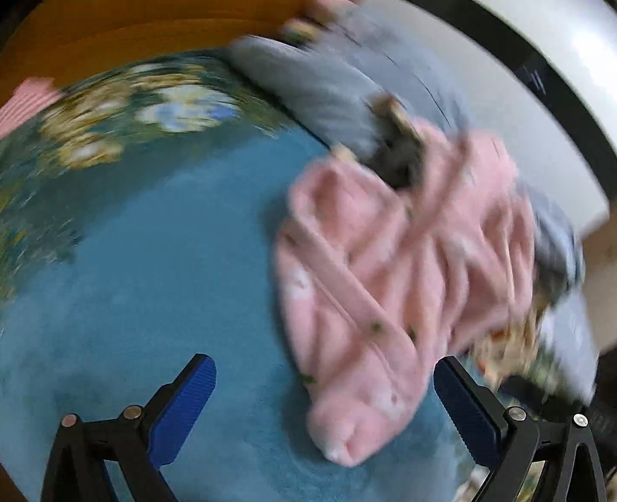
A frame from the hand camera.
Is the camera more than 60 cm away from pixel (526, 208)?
No
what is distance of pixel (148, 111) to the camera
37.1 cm
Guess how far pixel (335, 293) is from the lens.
27.2 cm
